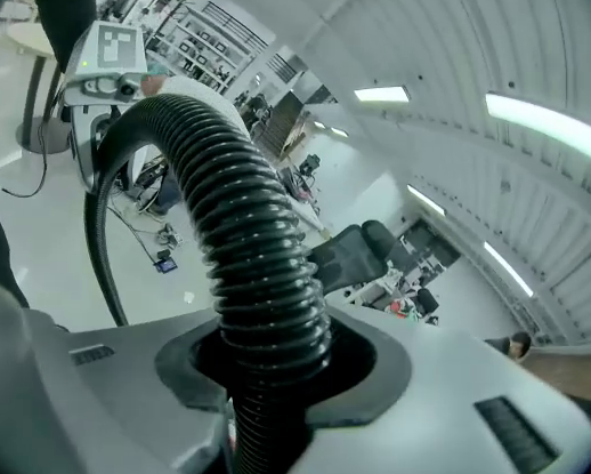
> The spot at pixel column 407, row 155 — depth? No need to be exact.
341 centimeters
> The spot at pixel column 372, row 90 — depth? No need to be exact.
188 centimeters
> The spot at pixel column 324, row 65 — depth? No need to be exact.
262 centimeters
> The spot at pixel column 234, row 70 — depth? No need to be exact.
254 centimeters
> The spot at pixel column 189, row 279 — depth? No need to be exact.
108 centimeters
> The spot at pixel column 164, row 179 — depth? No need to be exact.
100 centimeters
